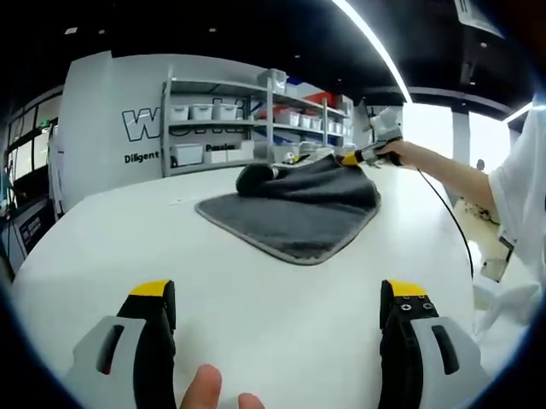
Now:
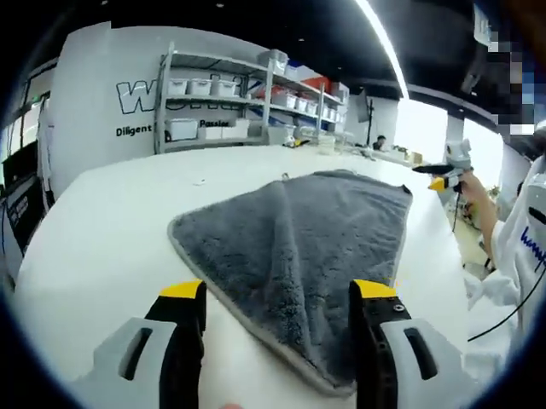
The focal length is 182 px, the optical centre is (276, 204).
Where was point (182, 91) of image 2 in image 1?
[184, 117]
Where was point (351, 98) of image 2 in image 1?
[355, 109]
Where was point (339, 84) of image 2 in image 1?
[342, 97]
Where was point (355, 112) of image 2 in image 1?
[358, 122]
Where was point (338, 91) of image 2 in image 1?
[341, 104]
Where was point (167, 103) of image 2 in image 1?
[171, 129]
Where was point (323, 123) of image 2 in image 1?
[330, 137]
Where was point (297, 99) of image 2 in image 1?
[300, 116]
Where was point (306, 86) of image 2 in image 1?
[308, 102]
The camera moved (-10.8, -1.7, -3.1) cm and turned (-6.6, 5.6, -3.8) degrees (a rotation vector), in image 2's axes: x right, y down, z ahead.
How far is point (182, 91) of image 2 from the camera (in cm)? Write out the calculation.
In image 1: (184, 117)
Lens distortion: too large to triangulate
Depth ≈ 161.3 cm
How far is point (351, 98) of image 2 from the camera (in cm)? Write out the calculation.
In image 1: (355, 109)
Lens distortion: too large to triangulate
Depth ≈ 509.3 cm
